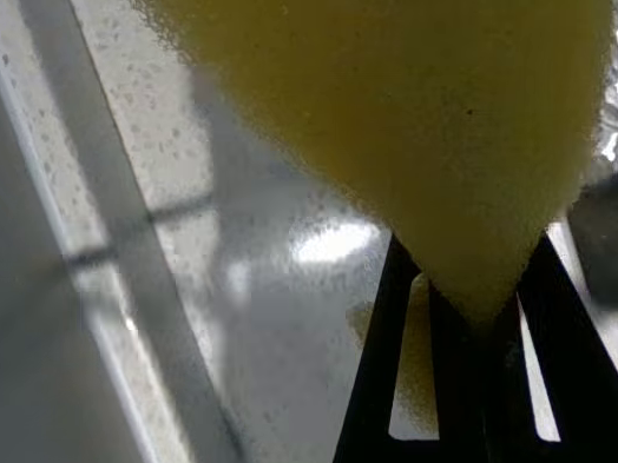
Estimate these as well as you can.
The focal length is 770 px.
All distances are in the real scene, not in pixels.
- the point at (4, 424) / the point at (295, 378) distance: 5 inches
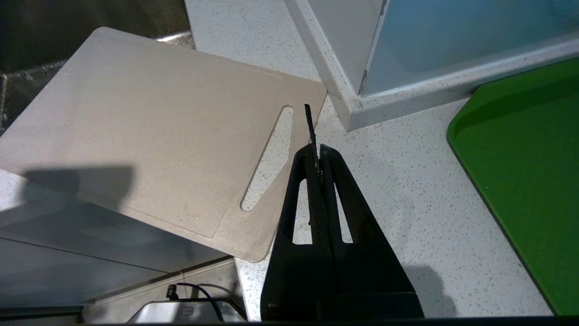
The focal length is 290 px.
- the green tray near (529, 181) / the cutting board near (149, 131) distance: 18 inches
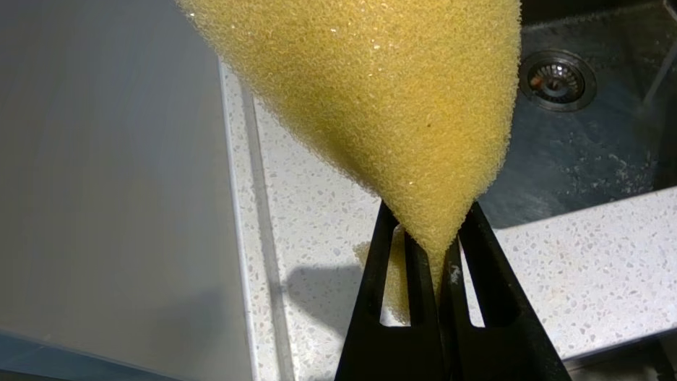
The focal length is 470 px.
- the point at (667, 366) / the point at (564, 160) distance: 29 inches
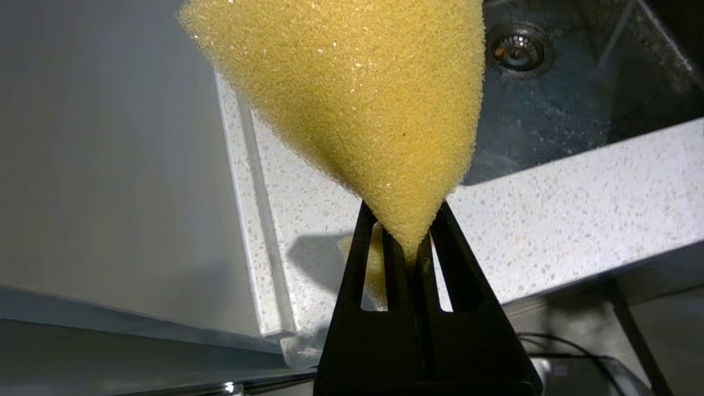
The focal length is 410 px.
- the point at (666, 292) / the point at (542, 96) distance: 23 inches
